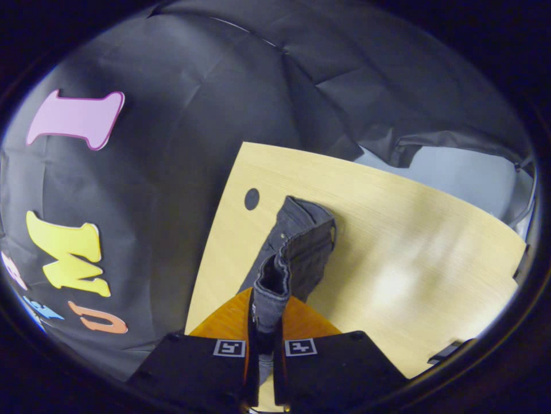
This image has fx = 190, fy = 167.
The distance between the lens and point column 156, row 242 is 43.8 centimeters.
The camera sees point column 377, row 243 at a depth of 25.1 centimeters.
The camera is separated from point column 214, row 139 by 46.4 centimeters.
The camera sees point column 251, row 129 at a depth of 51.9 centimeters.
